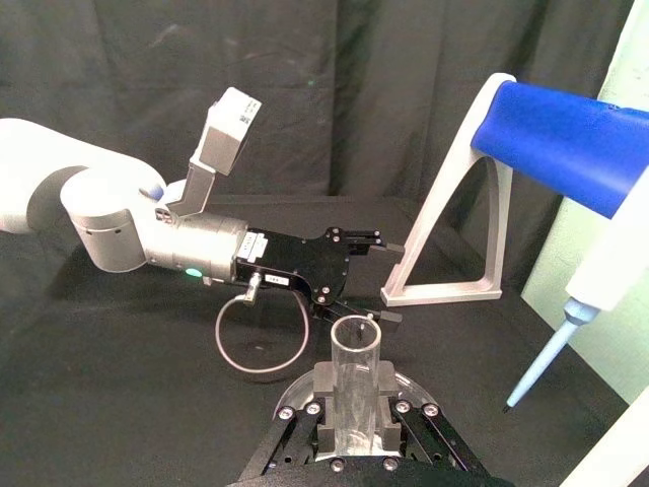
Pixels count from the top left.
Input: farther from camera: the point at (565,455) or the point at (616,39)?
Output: The point at (616,39)
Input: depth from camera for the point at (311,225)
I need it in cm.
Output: 69.9 cm
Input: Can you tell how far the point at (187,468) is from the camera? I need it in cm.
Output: 30.4 cm
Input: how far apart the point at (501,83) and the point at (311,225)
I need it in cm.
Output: 38.6 cm
